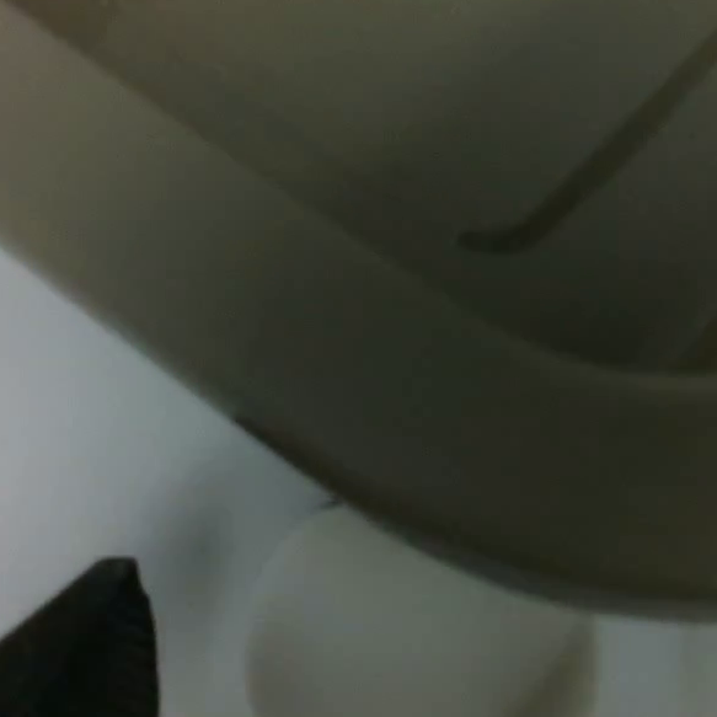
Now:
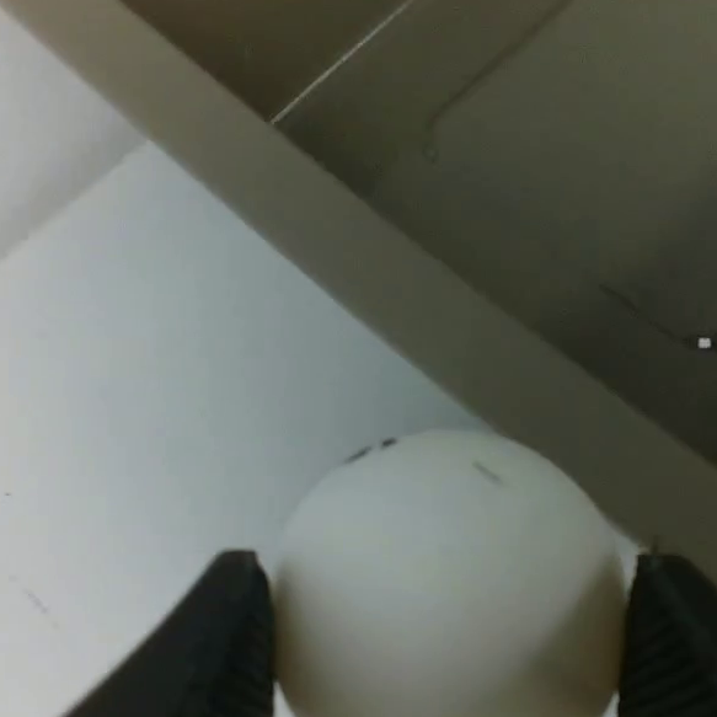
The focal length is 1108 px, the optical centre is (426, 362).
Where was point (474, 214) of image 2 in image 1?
[168, 78]
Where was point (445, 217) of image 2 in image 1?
[128, 81]
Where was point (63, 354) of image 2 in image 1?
out of view
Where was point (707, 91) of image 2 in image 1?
out of view
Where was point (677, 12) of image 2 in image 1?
out of view
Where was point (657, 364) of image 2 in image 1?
[416, 273]
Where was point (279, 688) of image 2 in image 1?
on the gripper
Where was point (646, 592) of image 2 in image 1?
on the gripper
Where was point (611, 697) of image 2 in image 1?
on the gripper
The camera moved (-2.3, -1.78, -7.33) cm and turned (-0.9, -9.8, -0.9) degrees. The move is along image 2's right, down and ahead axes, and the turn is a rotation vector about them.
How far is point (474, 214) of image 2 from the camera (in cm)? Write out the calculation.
Match in image 1: (168, 78)
Lens distortion: small
With the camera's turn undone = (168, 78) rotated by (0.9, 9.8, 0.9) degrees = (366, 64)
Shift in y = 64 - 214 = -150 px
Pixels from centre = 64 - 362 = -298 px
Depth = (focal length * move down - pixels from centre * move ahead) / shift = (1108 * (-1.78) - (-298) * (-7.33)) / (-150) = (-1972.24 - 2184.34) / (-150) = -4156.58 / (-150) = 27.7 cm
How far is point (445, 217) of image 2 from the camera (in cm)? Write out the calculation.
Match in image 1: (128, 81)
Lens distortion: small
With the camera's turn undone = (128, 81) rotated by (0.9, 9.8, 0.9) degrees = (328, 68)
Shift in y = 68 - 217 = -149 px
Pixels from centre = 68 - 362 = -294 px
Depth = (focal length * move down - pixels from centre * move ahead) / shift = (1108 * (-1.78) - (-294) * (-7.33)) / (-149) = (-1972.24 - 2155.02) / (-149) = -4127.26 / (-149) = 27.7 cm
